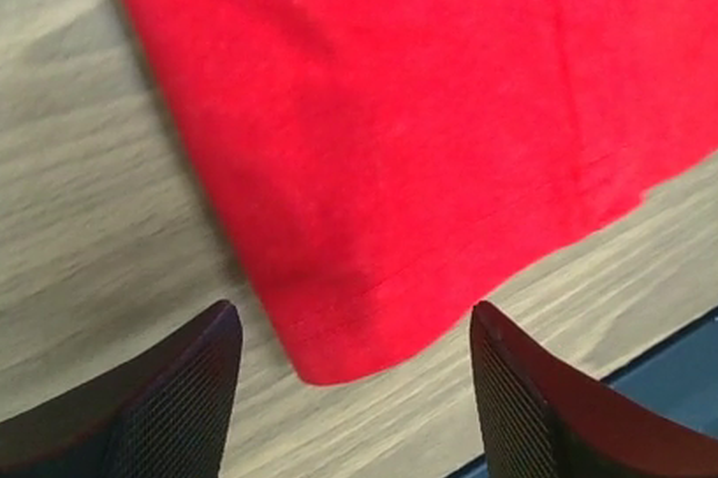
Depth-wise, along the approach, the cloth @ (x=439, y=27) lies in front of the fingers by 67mm.
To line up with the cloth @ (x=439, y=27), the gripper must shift right.
